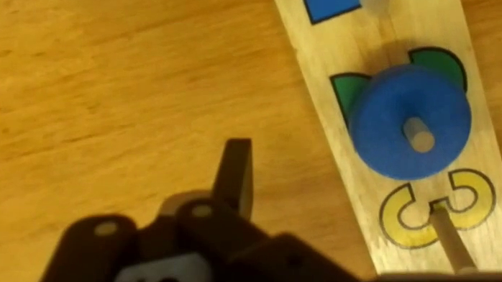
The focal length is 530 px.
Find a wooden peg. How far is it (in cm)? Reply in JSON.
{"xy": [418, 135], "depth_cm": 15.2}
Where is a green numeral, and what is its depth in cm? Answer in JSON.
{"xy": [441, 66], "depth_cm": 16.7}
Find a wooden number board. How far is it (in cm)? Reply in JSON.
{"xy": [329, 46], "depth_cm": 16.3}
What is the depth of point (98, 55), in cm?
16.8
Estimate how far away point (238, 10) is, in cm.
16.5
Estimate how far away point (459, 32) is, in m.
0.164
